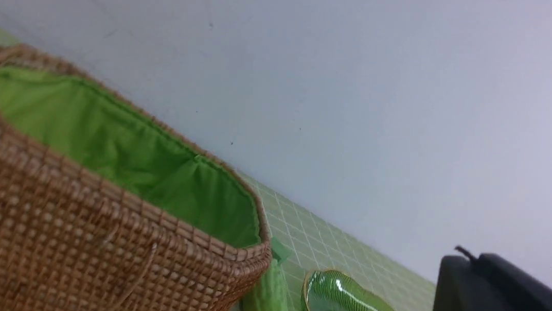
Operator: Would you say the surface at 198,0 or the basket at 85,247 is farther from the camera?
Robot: surface at 198,0
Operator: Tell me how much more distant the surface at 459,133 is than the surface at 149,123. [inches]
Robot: 18.2
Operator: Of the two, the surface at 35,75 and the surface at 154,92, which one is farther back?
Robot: surface at 154,92
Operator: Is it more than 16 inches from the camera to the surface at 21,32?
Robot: Yes.
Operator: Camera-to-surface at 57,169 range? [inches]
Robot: 11.7
